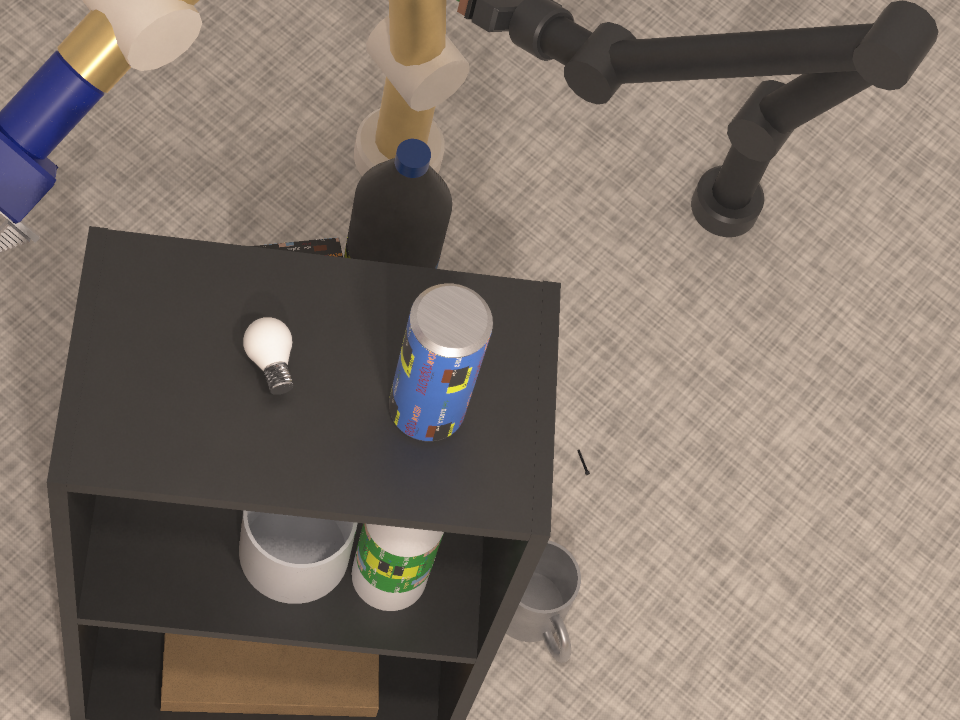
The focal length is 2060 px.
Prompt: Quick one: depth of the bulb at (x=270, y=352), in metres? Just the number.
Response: 1.39

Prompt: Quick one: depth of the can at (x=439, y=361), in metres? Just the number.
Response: 1.30

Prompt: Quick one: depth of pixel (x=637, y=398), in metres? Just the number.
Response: 2.05

